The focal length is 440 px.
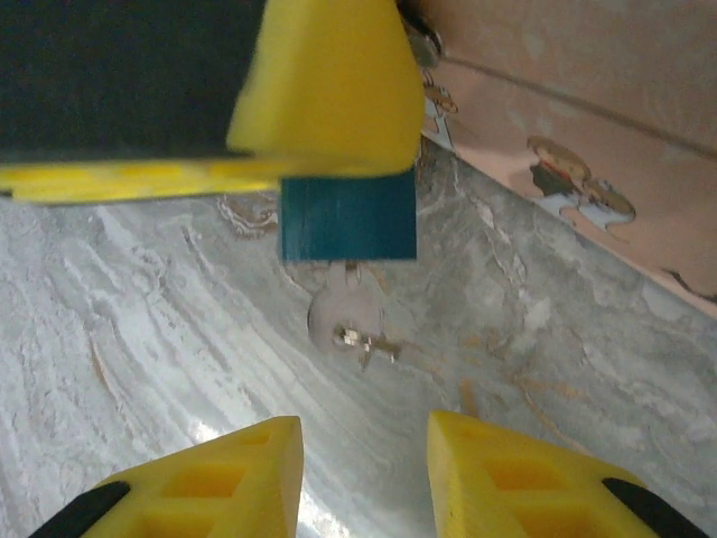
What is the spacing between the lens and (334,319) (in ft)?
0.438

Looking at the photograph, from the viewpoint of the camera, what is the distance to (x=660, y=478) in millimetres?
104

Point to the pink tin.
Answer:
(583, 112)

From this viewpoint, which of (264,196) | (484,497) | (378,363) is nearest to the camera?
(484,497)

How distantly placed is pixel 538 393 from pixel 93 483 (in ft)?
0.492

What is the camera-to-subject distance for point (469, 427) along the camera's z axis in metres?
0.083

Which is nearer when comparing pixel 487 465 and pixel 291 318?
pixel 487 465

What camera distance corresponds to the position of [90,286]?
6.57 inches

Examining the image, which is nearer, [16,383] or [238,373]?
[238,373]

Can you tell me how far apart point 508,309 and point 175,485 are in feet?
0.298

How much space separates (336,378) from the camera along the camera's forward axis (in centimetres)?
13.2

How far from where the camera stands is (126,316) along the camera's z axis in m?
0.159

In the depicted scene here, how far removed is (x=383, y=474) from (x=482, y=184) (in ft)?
0.290

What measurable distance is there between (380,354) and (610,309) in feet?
0.207

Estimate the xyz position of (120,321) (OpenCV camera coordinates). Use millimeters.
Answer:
(-88, 19, 160)

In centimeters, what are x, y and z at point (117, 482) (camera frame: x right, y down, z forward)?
(-3.7, 3.2, 6.6)

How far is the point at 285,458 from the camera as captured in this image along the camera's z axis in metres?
0.078

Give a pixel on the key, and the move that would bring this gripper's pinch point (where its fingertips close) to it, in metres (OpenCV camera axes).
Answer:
[350, 325], offset (-0.004, -0.018, 0.039)

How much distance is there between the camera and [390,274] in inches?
5.23
